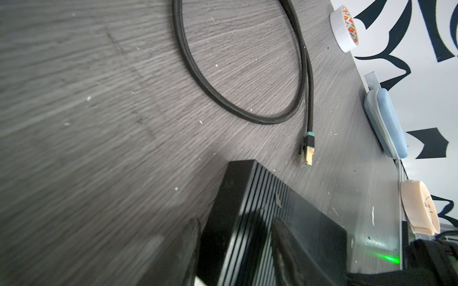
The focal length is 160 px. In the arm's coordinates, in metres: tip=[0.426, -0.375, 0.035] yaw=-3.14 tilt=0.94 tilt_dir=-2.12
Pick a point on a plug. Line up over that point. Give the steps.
Plug: at (307, 147)
Where the gripper would land: (233, 229)
Error right in the image: about 0.106 m
Error up in the image: about 0.061 m
Image right, in the arm's axes = (cos(yaw), sin(yaw)) = (cos(-3.14), sin(-3.14)) = (-1.000, -0.002)
Image up, in the arm's axes = (-sin(yaw), cos(yaw)) = (0.002, -1.000)
Move = error right * image right + error up * image up = 0.106 * (-1.000, -0.002) + 0.061 * (0.002, -1.000) = (-0.106, -0.061) m
Target = tip + move = (0.426, -0.375) + (-0.106, -0.061) = (0.320, -0.436) m
Distance to move = sqrt((-0.106)^2 + (-0.061)^2) = 0.122 m
Lined up before the move (within 0.02 m)? 0.122 >= 0.02, so no
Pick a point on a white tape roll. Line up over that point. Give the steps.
White tape roll: at (342, 25)
Where the gripper would land: (233, 229)
Error right in the image: about 0.279 m
Error up in the image: about 0.329 m
Image right, in the arm's axes = (cos(yaw), sin(yaw)) = (cos(-3.14), sin(-3.14)) = (-1.000, -0.002)
Image up, in the arm's axes = (-sin(yaw), cos(yaw)) = (0.002, -1.000)
Move = error right * image right + error up * image up = 0.279 * (-1.000, -0.002) + 0.329 * (0.002, -1.000) = (-0.278, -0.330) m
Target = tip + move = (0.426, -0.375) + (-0.278, -0.330) = (0.148, -0.705) m
Distance to move = sqrt((-0.278)^2 + (-0.330)^2) = 0.431 m
Lined up before the move (within 0.02 m)? 0.431 >= 0.02, so no
